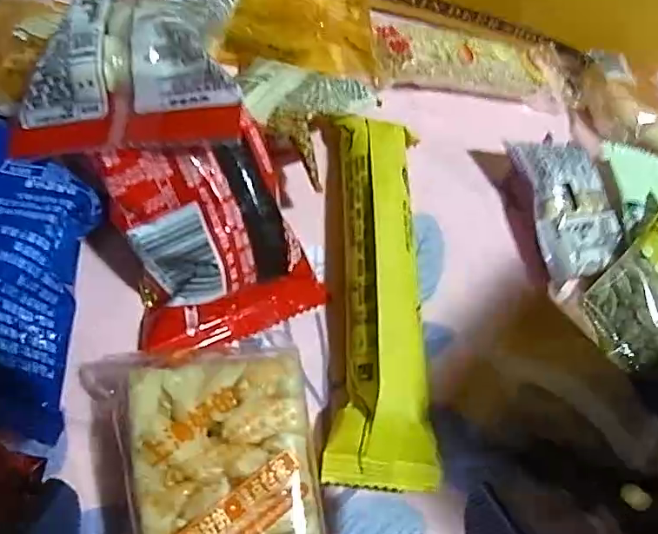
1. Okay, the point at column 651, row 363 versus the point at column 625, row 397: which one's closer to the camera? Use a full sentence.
Of the point at column 651, row 363 and the point at column 625, row 397, nearest the camera position is the point at column 625, row 397.
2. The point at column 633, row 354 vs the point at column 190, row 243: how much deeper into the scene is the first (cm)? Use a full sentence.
Subtracting the depth of the point at column 190, row 243 from that of the point at column 633, row 354 gives 5.7 cm.
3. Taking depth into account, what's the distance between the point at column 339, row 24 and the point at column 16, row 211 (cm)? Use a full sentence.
Taking depth into account, the point at column 339, row 24 and the point at column 16, row 211 are 14.2 cm apart.
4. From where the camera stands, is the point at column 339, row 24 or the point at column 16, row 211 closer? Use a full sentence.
Weighing the point at column 339, row 24 against the point at column 16, row 211 for camera distance, the nearer is the point at column 16, row 211.
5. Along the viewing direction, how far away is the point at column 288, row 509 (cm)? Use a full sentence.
The camera sees the point at column 288, row 509 at a depth of 12.2 cm.
